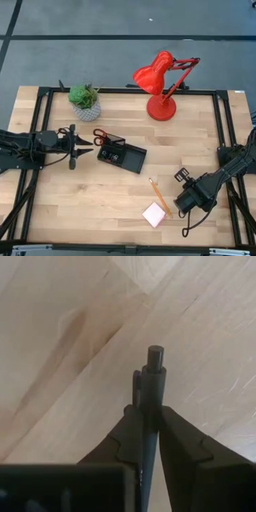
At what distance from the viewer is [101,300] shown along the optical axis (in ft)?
0.317

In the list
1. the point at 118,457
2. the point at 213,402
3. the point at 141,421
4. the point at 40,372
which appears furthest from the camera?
the point at 213,402

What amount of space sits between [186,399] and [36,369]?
0.081 metres

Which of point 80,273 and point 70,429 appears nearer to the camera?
point 80,273

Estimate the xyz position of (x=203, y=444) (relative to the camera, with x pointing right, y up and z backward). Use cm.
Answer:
(2.3, -1.8, -7.0)

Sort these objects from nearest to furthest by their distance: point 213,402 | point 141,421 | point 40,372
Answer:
point 141,421
point 40,372
point 213,402

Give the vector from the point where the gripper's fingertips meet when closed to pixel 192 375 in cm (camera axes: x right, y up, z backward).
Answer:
(2.6, 2.3, -1.3)

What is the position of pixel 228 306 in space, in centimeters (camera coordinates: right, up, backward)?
(4.6, 3.6, -10.5)

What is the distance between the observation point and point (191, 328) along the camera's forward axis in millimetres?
109

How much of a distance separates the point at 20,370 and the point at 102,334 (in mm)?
43

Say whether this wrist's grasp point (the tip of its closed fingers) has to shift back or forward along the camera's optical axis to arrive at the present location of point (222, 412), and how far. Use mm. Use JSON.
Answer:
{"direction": "forward", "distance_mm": 28}

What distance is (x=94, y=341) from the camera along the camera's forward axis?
10.5 cm

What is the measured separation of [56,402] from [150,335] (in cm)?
5.9

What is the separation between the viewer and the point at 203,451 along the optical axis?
0.065 meters

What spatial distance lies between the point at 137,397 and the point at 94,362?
0.092ft

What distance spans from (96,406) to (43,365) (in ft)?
0.115

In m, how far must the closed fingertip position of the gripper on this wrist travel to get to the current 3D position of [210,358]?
0.047

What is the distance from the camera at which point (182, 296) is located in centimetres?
10.0

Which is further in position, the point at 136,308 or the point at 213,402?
the point at 213,402

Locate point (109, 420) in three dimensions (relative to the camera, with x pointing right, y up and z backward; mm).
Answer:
(-11, -21, -130)

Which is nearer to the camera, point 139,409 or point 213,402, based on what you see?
point 139,409

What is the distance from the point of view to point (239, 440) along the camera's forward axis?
0.152 metres

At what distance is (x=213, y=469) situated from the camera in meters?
0.055

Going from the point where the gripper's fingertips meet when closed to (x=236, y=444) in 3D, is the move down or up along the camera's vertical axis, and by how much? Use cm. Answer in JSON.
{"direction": "down", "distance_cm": 2.2}

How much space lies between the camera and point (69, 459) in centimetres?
14.1

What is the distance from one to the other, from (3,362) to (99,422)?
0.058 metres

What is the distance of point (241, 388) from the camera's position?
131 millimetres
